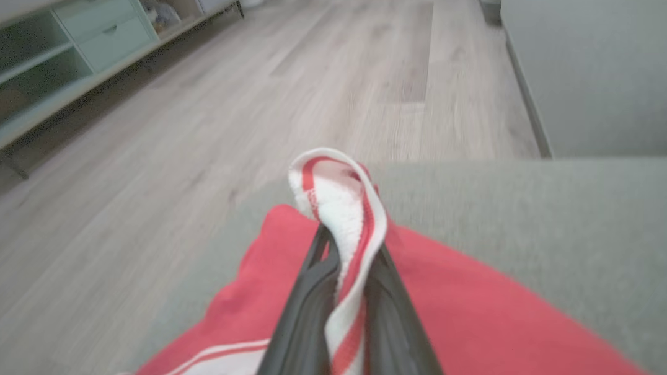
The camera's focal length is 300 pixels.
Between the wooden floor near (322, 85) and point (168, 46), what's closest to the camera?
That would be the wooden floor near (322, 85).
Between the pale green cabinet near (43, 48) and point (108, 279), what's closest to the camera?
That would be point (108, 279).
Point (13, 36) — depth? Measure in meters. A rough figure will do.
1.34 meters, roughly.
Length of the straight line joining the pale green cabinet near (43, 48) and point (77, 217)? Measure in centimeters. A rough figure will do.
Estimated: 99 centimeters.
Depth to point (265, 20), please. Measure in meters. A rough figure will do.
The camera is 2.25 meters from point (265, 20).
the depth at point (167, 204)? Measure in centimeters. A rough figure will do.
Approximately 89 centimeters.
